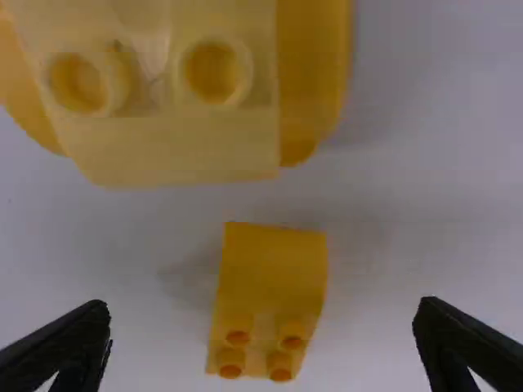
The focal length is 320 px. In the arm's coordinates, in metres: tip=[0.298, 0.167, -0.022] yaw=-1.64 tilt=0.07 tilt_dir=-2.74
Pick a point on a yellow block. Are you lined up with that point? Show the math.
Yellow block: pixel (289, 294)
Spot straight below the gripper: (264, 317)
Error right in the picture ≈ 0.007 m
Error up in the picture ≈ 0.009 m
Picture right, in the arm's axes = (cos(yaw), sin(yaw)) = (cos(-1.64), sin(-1.64)) = (-0.069, -0.998)
Picture up, in the arm's axes = (-sin(yaw), cos(yaw)) = (0.998, -0.069)
Move = error right · picture right + error up · picture up = 0.007 · (-0.069, -0.998) + 0.009 · (0.998, -0.069) = (0.008, -0.008) m
Goal = tip + move = (0.298, 0.167) + (0.008, -0.008) = (0.306, 0.159) m
Length of the move = √(0.008² + (-0.008)²) = 0.011 m
Lined up (within 0.02 m)? 0.011 < 0.02, so yes
